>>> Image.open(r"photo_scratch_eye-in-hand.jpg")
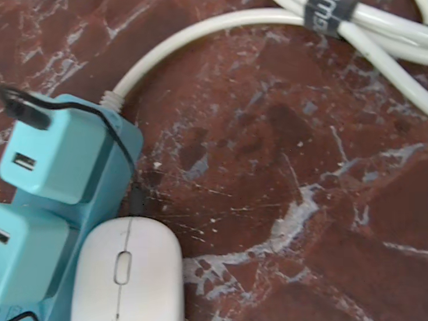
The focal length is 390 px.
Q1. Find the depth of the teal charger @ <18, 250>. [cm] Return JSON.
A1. {"value_cm": 16.6}

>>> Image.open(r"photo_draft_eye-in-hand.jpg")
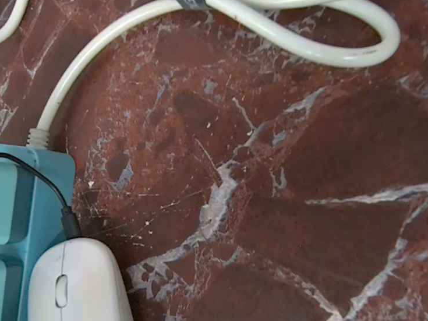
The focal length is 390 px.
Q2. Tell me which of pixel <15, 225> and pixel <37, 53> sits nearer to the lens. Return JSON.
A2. {"value": "pixel <15, 225>"}

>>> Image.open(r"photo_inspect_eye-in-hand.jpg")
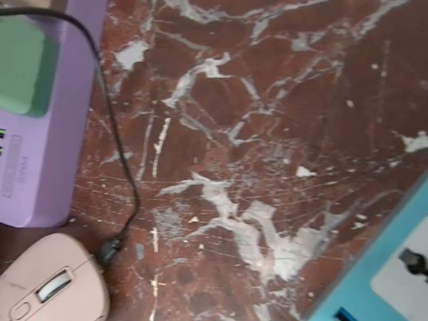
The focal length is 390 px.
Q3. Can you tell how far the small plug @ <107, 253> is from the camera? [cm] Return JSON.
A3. {"value_cm": 21.9}

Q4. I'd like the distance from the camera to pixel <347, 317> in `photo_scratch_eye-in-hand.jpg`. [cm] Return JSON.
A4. {"value_cm": 20.2}

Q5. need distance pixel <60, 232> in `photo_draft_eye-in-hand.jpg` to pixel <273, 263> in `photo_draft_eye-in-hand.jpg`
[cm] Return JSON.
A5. {"value_cm": 13.3}

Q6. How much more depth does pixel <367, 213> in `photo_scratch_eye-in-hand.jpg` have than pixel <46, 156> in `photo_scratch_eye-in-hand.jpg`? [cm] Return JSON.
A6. {"value_cm": 4.0}

